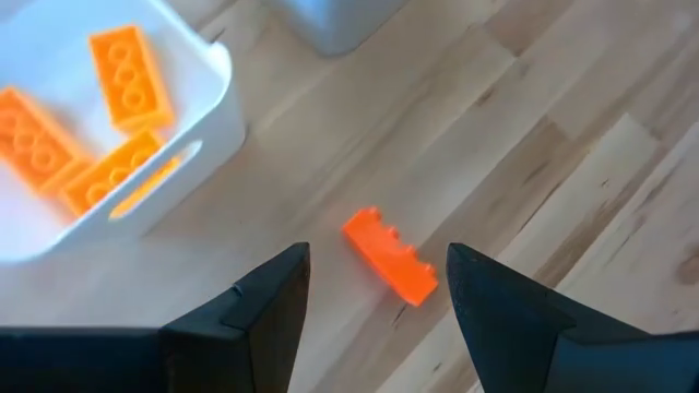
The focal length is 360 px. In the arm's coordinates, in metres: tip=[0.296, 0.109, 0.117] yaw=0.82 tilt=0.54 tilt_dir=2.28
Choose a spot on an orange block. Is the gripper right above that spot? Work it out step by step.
Orange block: pixel (404, 272)
Where the gripper would land: (355, 264)
Gap right in the image ≈ 0.027 m
Gap up in the image ≈ -0.004 m
Image right, in the arm's axes = (cos(yaw), sin(yaw)) = (cos(0.82), sin(0.82)) = (0.682, 0.731)
Image up, in the arm's axes = (-sin(yaw), cos(yaw)) = (-0.731, 0.682)
Move = gap right × image right + gap up × image up = 0.027 × (0.682, 0.731) + (-0.004) × (-0.731, 0.682) = (0.021, 0.017) m
Goal = tip + move = (0.296, 0.109) + (0.021, 0.017) = (0.317, 0.126) m
Distance to move = √(0.021² + 0.017²) = 0.027 m
Lined up (within 0.02 m)? 0.027 ≥ 0.02, so no
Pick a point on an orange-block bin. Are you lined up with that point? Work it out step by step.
Orange-block bin: pixel (47, 158)
Where the gripper would land: (355, 264)
Gap right in the image ≈ -0.193 m
Gap up in the image ≈ 0.065 m
Image right, in the arm's axes = (cos(yaw), sin(yaw)) = (cos(0.82), sin(0.82)) = (0.682, 0.731)
Image up, in the arm's axes = (-sin(yaw), cos(yaw)) = (-0.731, 0.682)
Move = gap right × image right + gap up × image up = -0.193 × (0.682, 0.731) + 0.065 × (-0.731, 0.682) = (-0.179, -0.097) m
Goal = tip + move = (0.296, 0.109) + (-0.179, -0.097) = (0.117, 0.012) m
Distance to move = √((-0.179)² + (-0.097)²) = 0.204 m
Lined up (within 0.02 m)? 0.204 ≥ 0.02, so no
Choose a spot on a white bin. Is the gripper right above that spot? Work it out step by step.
White bin: pixel (47, 26)
Where the gripper would land: (355, 264)
Gap right in the image ≈ -0.217 m
Gap up in the image ≈ 0.163 m
Image right, in the arm's axes = (cos(yaw), sin(yaw)) = (cos(0.82), sin(0.82)) = (0.682, 0.731)
Image up, in the arm's axes = (-sin(yaw), cos(yaw)) = (-0.731, 0.682)
Move = gap right × image right + gap up × image up = -0.217 × (0.682, 0.731) + 0.163 × (-0.731, 0.682) = (-0.267, -0.047) m
Goal = tip + move = (0.296, 0.109) + (-0.267, -0.047) = (0.029, 0.062) m
Distance to move = √((-0.267)² + (-0.047)²) = 0.271 m
Lined up (within 0.02 m)? 0.271 ≥ 0.02, so no
